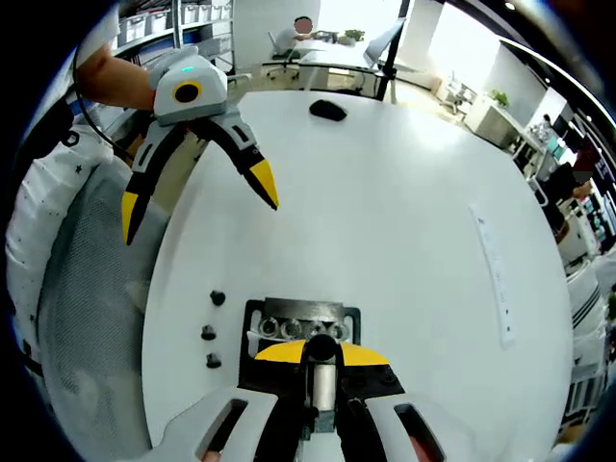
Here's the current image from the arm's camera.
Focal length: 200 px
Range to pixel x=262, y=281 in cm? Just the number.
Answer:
24.5
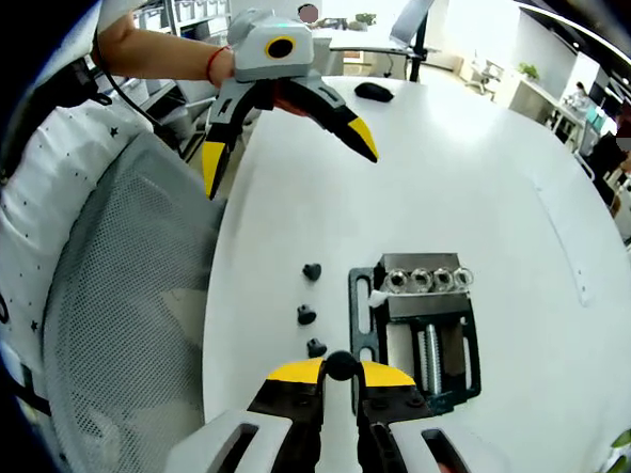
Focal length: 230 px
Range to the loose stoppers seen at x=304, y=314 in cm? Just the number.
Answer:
20.5
